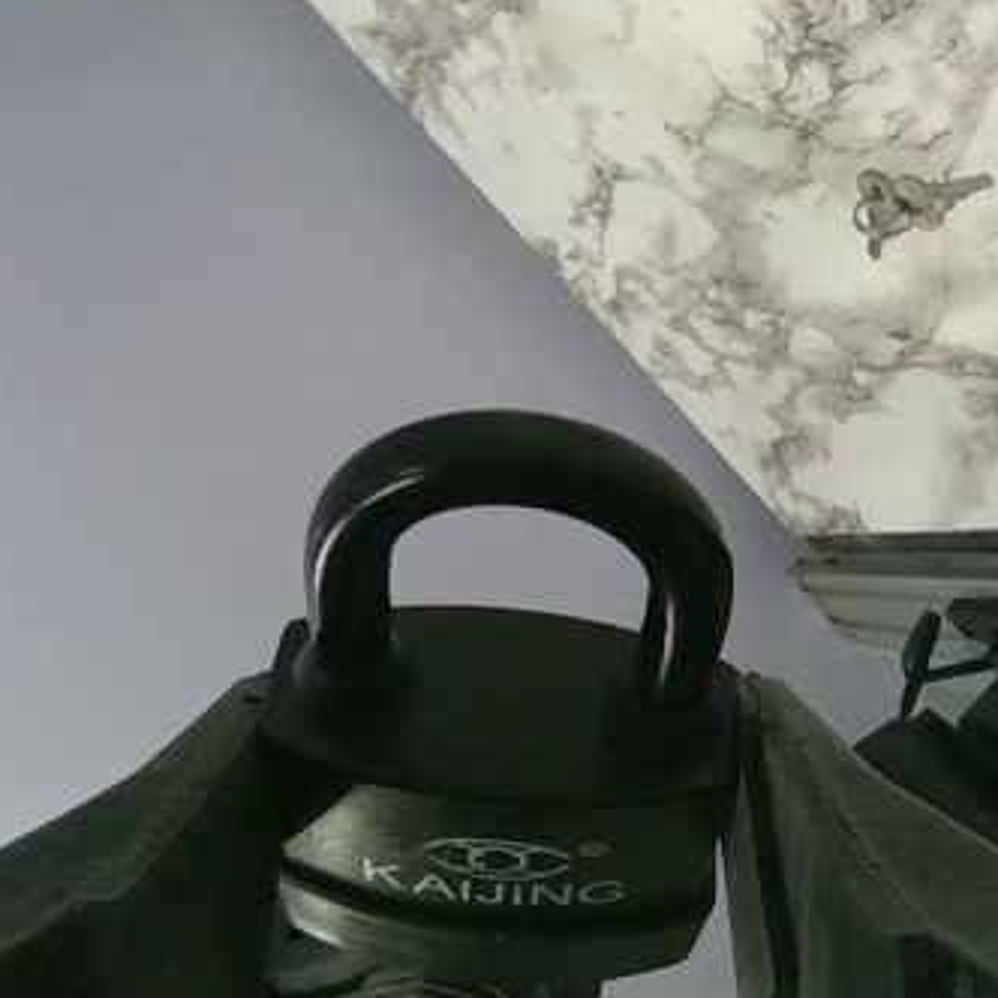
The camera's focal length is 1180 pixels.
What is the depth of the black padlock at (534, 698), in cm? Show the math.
Actual span ≈ 5.2 cm
Opposite edges: (269, 691), (735, 705)
Apparent span = √((735 - 269)² + (705 - 691)²) = 466 px
Depth = focal length × actual span / apparent span = 1180 × 5.2 / 466 = 13.2 cm
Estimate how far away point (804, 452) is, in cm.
61.5
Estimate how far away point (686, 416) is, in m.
0.72
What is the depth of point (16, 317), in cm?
69.0
